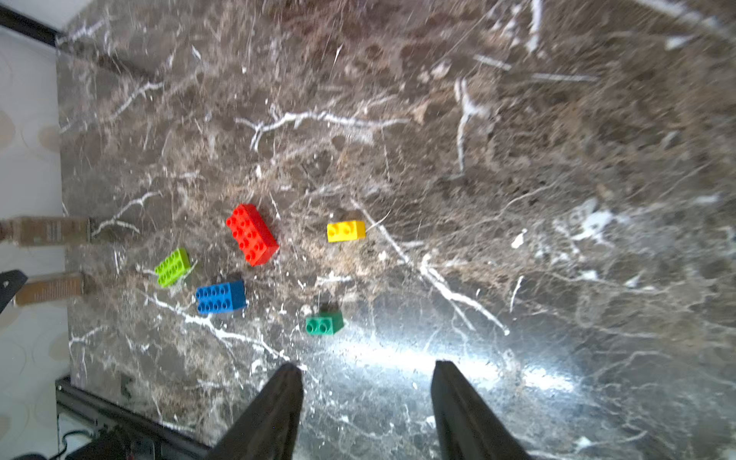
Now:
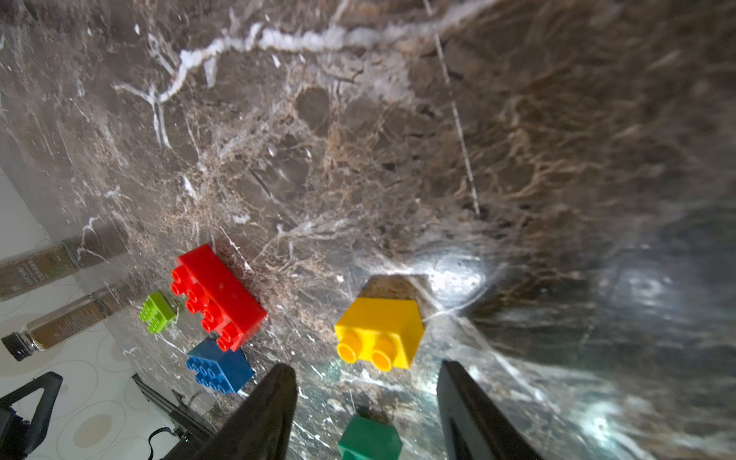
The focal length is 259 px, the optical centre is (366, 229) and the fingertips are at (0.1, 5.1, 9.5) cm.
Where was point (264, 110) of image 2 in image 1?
[317, 139]
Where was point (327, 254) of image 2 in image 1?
[328, 203]
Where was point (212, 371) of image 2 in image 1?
[221, 294]
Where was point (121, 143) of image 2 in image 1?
[220, 146]
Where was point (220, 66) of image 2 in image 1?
[303, 122]
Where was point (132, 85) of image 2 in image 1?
[249, 121]
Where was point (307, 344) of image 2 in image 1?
[300, 263]
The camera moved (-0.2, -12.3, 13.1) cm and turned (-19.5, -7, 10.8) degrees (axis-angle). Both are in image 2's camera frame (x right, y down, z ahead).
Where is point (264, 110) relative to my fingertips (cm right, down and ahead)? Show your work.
Match in image 1: (317, 139)
Lens distortion: small, but non-square pixels can throw off triangulation
Depth ≈ 11.0 cm
Right of the camera ≈ -4.4 cm
Down from the camera ≈ -4.7 cm
From the fingertips = (right, down, depth) - fingertips = (-4.4, -4.7, 11.0) - (0.1, 5.1, 9.5) = (-4.5, -9.8, 1.5) cm
If I closed now, would that point be between the fingertips? no
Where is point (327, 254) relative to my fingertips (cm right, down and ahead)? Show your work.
Match in image 1: (328, 203)
Lens distortion: small
With the camera's turn undone = (328, 203) rotated by (19.5, 7, -10.8) degrees = (345, 114)
Parallax in y = 114 - 254 = -140 px
Pixels from centre = 114 - 229 = -115 px
Depth = (focal length · move down - pixels from centre · move ahead) / parallax = (259 · (-12.3) - (-115) · 13.1) / (-140) = (-3185.7 - (-1506.5)) / (-140) = -1679.2 / (-140) = 12.0 cm
Right of the camera = (x - centre x) · depth / focal length = (327 - 366) · 12.0 / 259 = -1.8 cm
Down from the camera = (y - centre y) · depth / focal length = (254 - 229) · 12.0 / 259 = 1.2 cm
From the fingertips = (right, down, depth) - fingertips = (-1.8, 1.2, 12.0) - (0.1, 5.1, 9.5) = (-1.9, -3.9, 2.5) cm
If I closed now, would that point be between the fingertips? no
